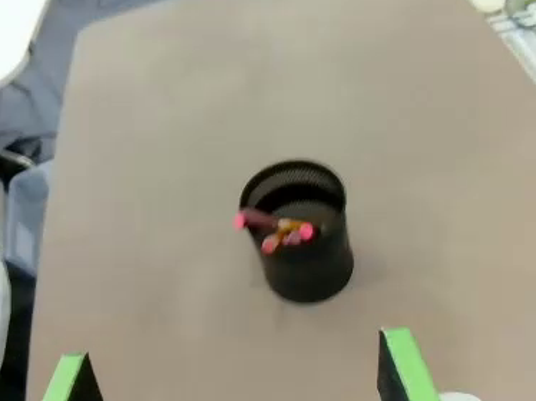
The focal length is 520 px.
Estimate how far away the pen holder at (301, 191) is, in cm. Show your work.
True span ≈ 12.1 cm
Edges: (280, 164), (325, 298)
Span in the image = √((325 − 280)² + (298 − 164)²) = 141 px
Distance = focal length × true span ÷ span in the image = 520 × 12.1 ÷ 141 = 44.6 cm
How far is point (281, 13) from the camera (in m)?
0.711
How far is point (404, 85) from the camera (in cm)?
57.1
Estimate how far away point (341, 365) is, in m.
0.406
